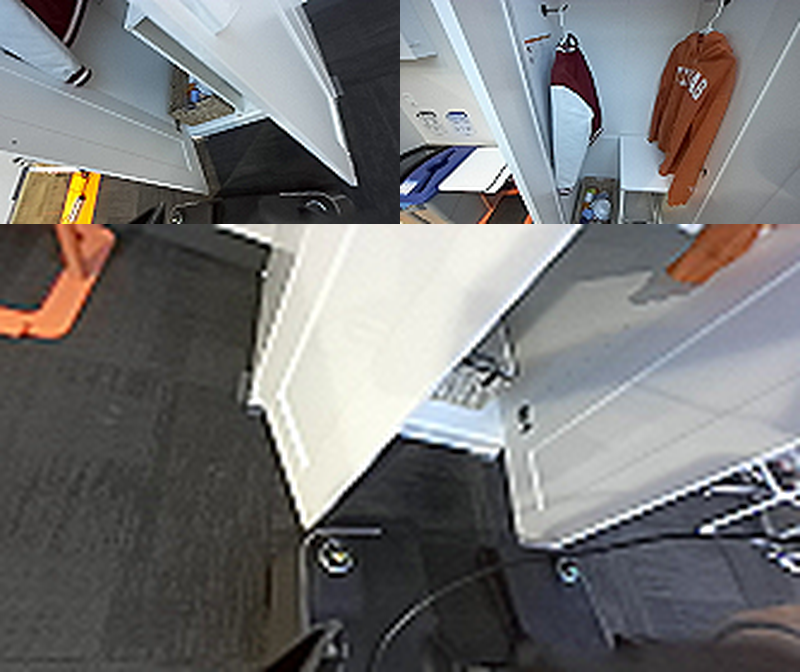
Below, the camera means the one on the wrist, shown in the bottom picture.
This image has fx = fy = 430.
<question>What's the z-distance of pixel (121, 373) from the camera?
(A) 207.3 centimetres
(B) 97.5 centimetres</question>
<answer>(B) 97.5 centimetres</answer>
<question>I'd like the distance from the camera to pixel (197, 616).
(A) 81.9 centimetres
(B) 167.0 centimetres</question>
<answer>(A) 81.9 centimetres</answer>
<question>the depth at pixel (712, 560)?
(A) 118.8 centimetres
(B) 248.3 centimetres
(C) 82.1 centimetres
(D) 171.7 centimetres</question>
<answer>(D) 171.7 centimetres</answer>
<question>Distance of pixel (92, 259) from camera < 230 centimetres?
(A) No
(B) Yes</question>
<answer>(B) Yes</answer>
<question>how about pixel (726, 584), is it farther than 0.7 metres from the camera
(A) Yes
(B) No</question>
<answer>(A) Yes</answer>
